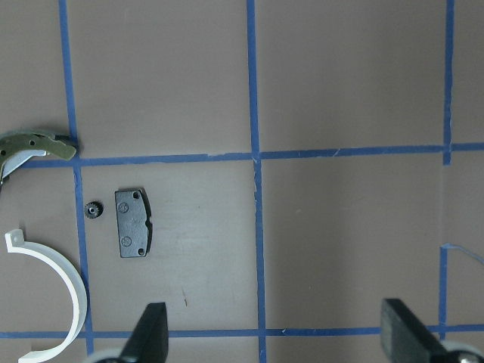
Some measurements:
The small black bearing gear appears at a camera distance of 47 centimeters.
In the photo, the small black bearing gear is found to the left of the gripper.
